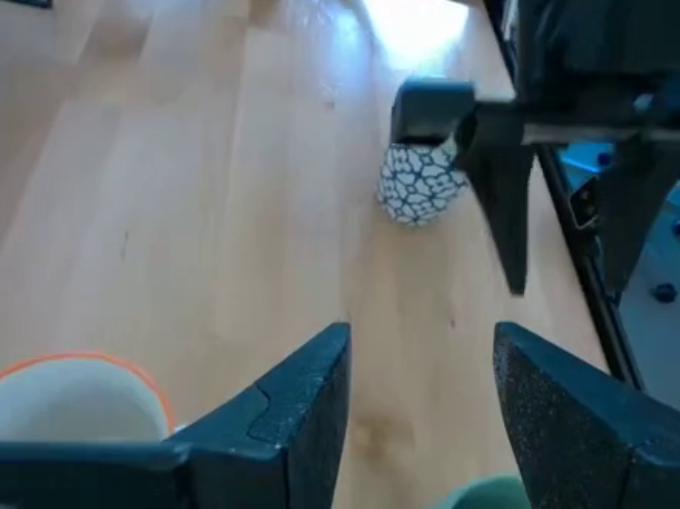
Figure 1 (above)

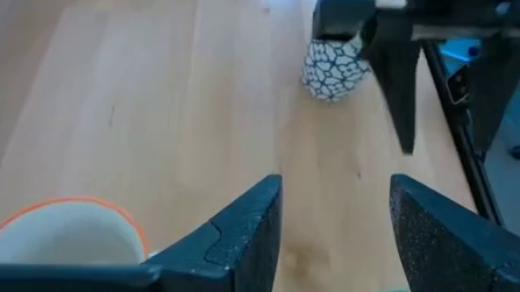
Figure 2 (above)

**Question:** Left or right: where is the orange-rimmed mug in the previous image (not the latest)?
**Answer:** left

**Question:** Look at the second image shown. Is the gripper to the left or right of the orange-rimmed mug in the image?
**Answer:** right

